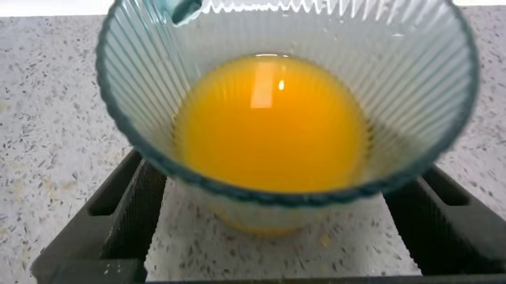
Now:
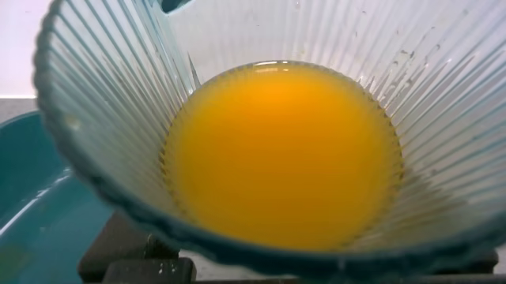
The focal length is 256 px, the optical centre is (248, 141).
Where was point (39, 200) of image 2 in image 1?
out of view
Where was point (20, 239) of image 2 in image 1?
out of view
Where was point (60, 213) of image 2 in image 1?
out of view
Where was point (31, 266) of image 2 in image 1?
out of view
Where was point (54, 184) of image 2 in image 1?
out of view
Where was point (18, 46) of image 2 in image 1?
out of view
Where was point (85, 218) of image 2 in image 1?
out of view
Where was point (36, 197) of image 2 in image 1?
out of view
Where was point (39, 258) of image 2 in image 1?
out of view
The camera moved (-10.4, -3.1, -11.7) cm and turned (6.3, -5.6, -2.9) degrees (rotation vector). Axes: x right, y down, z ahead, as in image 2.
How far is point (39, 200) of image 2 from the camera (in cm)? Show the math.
Match in image 1: out of view, so can't triangulate
Depth ≈ 29.6 cm
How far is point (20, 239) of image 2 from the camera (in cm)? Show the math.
Match in image 1: out of view, so can't triangulate
Depth ≈ 27.6 cm
